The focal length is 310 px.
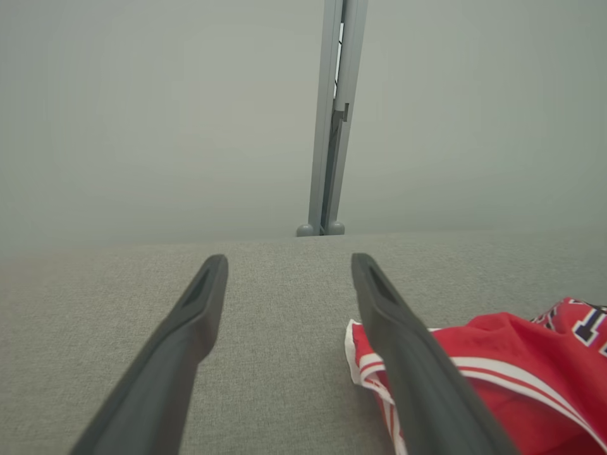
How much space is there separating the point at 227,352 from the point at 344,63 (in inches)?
21.54

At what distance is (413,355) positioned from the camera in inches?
2.63

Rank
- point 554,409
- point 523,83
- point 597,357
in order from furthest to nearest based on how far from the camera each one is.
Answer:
point 523,83, point 597,357, point 554,409

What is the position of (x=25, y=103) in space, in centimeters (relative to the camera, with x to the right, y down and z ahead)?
(-48.6, -21.9, 52.1)

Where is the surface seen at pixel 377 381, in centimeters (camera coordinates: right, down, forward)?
(4.1, 8.5, 16.8)

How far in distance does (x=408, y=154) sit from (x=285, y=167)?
267mm

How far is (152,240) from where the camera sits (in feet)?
2.23

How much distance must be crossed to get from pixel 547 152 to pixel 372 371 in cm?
79.9

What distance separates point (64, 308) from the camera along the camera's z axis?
10.76 inches

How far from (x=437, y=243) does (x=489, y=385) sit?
0.28 m

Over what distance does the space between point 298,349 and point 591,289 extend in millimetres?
331

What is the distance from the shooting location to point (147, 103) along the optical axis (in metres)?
0.55

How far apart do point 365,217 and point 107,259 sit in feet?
1.80

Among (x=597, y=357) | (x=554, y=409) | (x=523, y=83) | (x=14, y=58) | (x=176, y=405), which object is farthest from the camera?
(x=523, y=83)

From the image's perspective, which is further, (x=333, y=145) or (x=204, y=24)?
(x=333, y=145)

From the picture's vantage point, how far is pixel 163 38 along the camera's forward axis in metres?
0.51

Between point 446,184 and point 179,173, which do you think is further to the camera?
point 446,184

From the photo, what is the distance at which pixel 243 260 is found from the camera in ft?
1.17

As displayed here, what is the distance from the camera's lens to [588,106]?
678 mm

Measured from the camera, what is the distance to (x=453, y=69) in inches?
24.02

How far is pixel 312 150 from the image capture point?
0.64 meters

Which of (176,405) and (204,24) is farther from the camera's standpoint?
(204,24)

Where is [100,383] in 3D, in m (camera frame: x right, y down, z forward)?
(-0.142, 0.109, 0.205)
